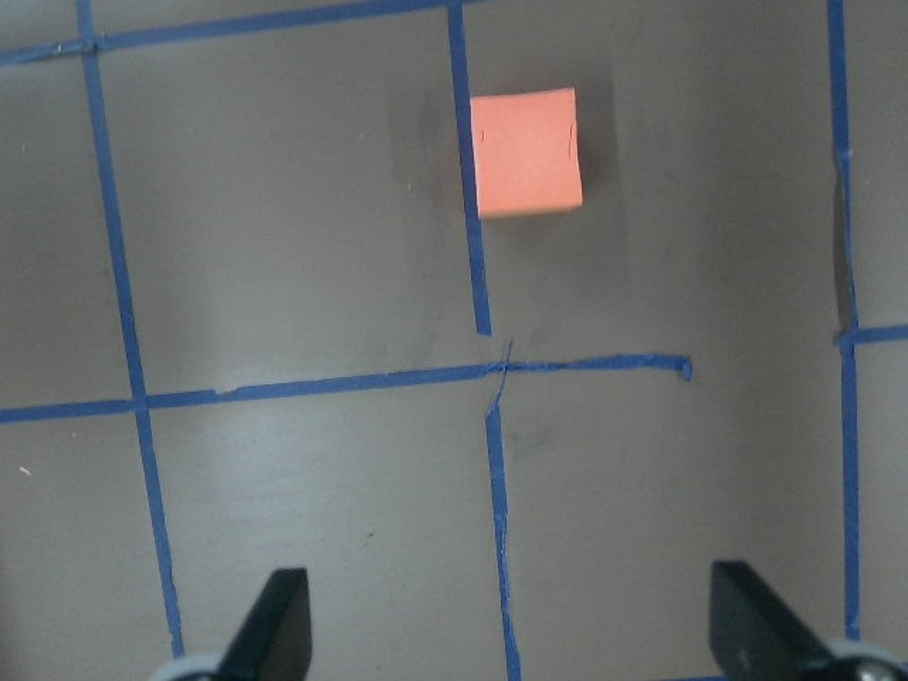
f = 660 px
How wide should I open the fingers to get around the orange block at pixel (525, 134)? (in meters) Approx. 0.058 m.
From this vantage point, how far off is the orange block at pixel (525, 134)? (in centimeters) Approx. 37.8 cm.
